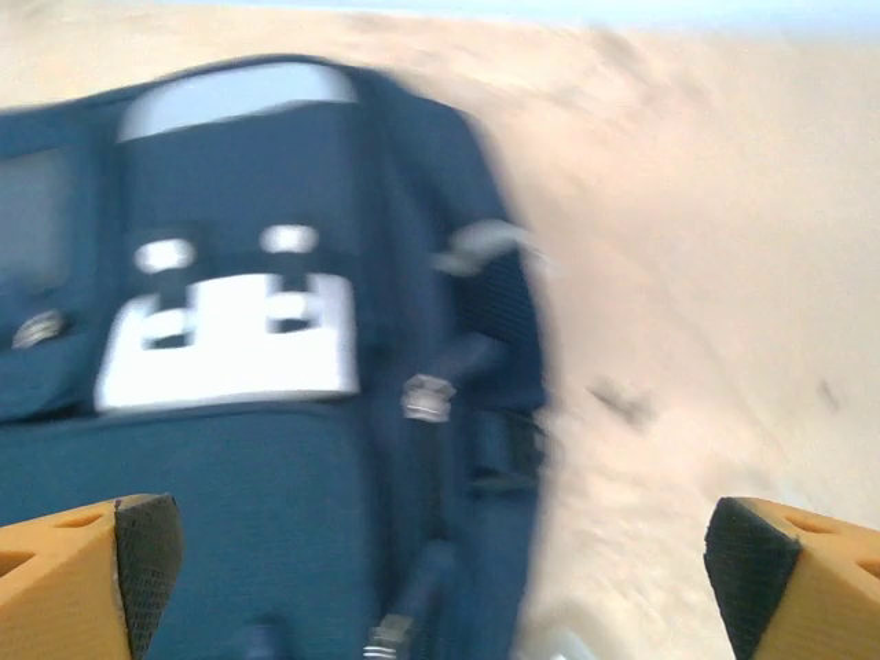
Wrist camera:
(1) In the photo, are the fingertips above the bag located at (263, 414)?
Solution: No
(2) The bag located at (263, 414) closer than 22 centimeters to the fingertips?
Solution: Yes
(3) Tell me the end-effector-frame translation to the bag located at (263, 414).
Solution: Left 7.3 centimeters; down 5.8 centimeters; forward 11.1 centimeters
